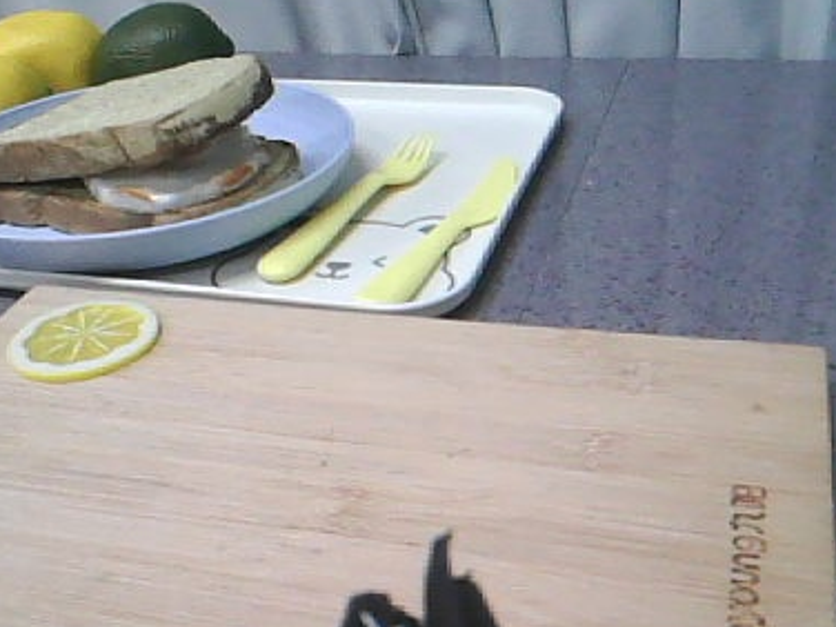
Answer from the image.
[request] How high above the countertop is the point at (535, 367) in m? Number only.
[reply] 0.017
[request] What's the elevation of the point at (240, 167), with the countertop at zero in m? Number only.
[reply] 0.036
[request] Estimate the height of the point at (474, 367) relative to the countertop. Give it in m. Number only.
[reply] 0.017
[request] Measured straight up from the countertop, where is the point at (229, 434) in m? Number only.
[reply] 0.016
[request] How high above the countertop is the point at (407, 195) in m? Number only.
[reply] 0.000
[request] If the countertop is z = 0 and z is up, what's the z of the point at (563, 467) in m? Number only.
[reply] 0.017
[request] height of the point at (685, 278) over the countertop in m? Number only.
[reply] 0.000
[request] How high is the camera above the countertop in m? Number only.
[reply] 0.238
